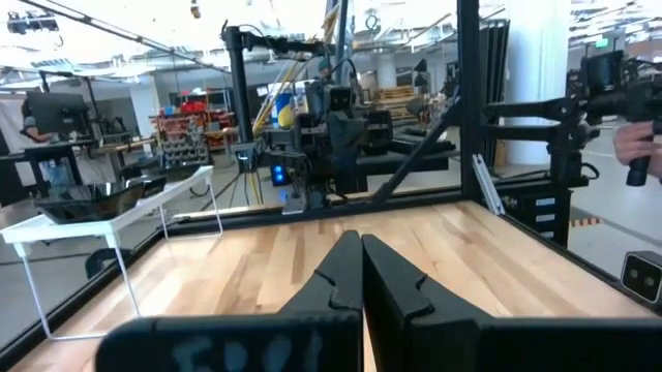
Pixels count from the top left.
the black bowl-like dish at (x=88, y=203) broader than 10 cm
no
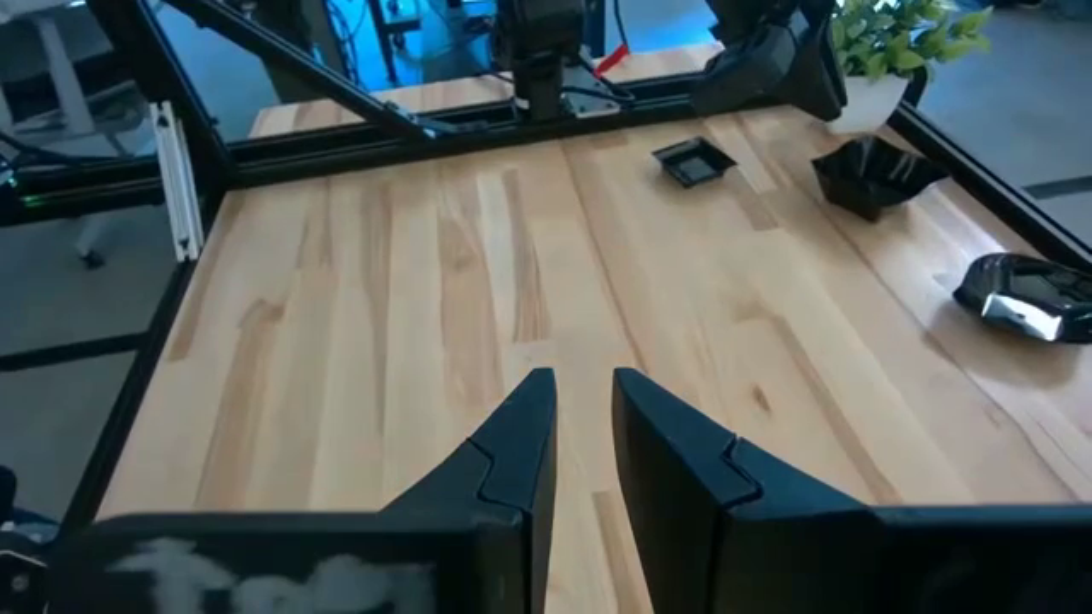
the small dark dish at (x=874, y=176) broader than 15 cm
no
